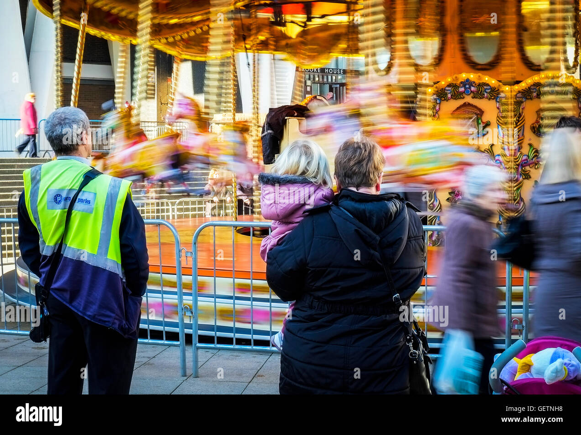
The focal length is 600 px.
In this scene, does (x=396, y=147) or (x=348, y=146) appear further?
(x=396, y=147)

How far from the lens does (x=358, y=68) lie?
937cm

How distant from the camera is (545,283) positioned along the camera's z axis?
9.63 feet

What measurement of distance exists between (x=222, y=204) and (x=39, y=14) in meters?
13.9

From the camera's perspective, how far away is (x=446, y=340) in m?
3.13

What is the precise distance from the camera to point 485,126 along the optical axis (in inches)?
280

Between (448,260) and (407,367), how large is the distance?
911 mm

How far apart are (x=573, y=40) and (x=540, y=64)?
49cm

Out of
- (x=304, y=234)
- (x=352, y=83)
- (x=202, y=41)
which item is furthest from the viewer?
(x=202, y=41)

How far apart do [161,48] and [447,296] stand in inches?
349

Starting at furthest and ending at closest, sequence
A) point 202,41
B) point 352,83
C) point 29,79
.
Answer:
point 29,79 → point 202,41 → point 352,83

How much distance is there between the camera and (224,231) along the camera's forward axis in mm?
9818

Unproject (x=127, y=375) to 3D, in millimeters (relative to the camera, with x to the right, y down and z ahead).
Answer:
(-811, 787, 2975)

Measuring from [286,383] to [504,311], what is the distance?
3075mm

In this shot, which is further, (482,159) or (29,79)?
(29,79)

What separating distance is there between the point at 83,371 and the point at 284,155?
58.0 inches

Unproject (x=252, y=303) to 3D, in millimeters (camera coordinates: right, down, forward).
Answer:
(-329, 738, 5144)

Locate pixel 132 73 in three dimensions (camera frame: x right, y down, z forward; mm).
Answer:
(-6834, -6233, 25862)

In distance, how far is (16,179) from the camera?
16.8 meters

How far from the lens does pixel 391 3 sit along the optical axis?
6424 mm

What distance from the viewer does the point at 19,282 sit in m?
7.66

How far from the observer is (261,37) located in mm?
11140
